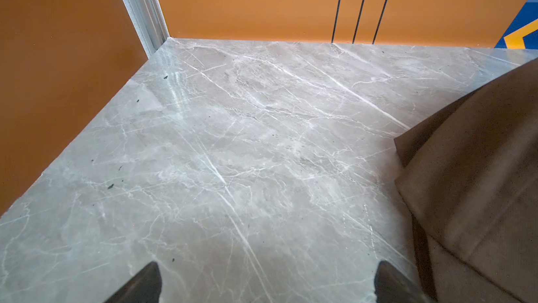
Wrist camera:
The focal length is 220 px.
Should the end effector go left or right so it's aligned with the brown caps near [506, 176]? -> I'm going with right.
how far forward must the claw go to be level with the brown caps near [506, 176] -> The brown caps near [506, 176]: 4.0 centimetres.
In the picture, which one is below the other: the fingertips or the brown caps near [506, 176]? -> The fingertips appear below the brown caps near [506, 176] in the picture.
